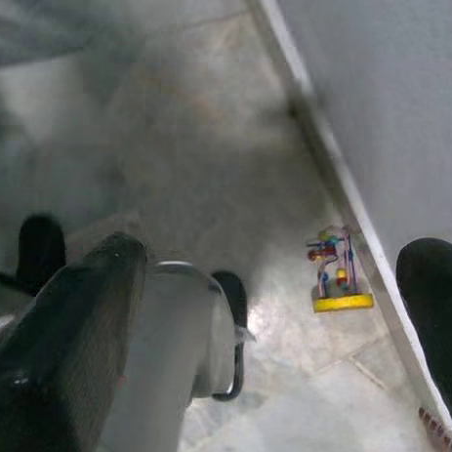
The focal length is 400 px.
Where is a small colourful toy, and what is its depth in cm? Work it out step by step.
Position in the image: (331, 248)
Endpoints: (334, 226), (344, 308)
Size in pixels = √((344 − 334)² + (308 − 226)²) = 83 px
True size ≈ 12.7 cm
Distance = focal length × true size / size in pixels = 400 × 12.7 / 83 = 61.2 cm
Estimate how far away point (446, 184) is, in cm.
32.2
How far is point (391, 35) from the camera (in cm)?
30.5
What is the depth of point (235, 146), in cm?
63.4
